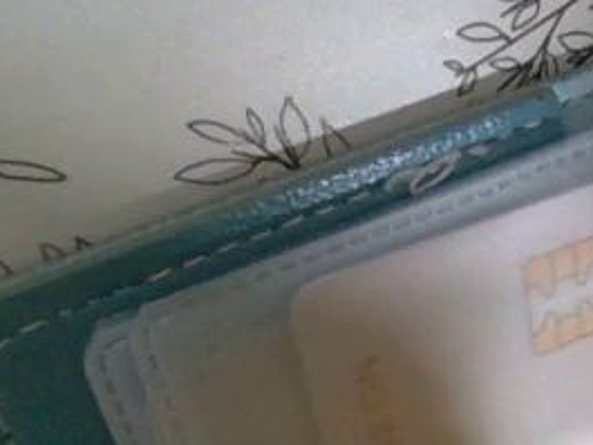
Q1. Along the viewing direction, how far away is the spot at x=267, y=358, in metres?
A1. 0.080 metres

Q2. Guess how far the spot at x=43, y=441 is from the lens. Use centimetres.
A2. 7.8 centimetres

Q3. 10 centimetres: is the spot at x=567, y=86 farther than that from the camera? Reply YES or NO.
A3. NO

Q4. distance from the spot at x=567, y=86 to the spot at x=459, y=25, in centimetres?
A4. 1.3 centimetres

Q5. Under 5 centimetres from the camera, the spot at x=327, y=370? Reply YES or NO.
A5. NO

